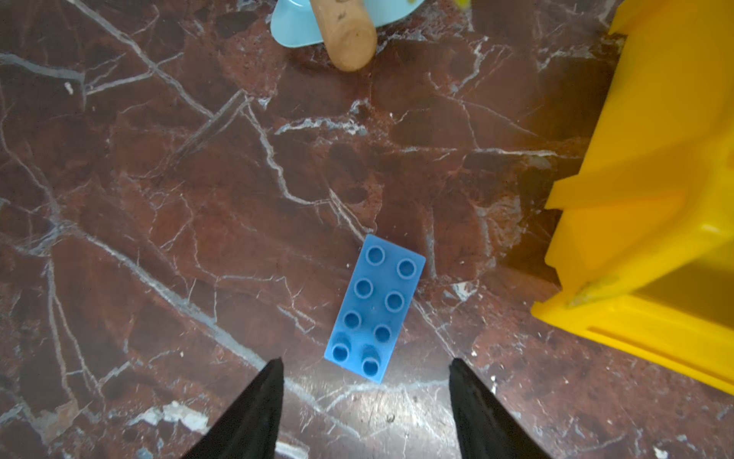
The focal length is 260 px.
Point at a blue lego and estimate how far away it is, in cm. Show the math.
Position in the image: (375, 308)
Edges: (351, 372), (397, 245)
Apparent span = √((397 - 351)² + (372 - 245)²) = 135 px
Real span ≈ 6.4 cm
Distance = focal length · real span / apparent span = 260 · 6.4 / 135 = 12.3 cm
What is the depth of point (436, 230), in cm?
14.5
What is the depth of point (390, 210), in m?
0.148
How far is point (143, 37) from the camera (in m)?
0.167
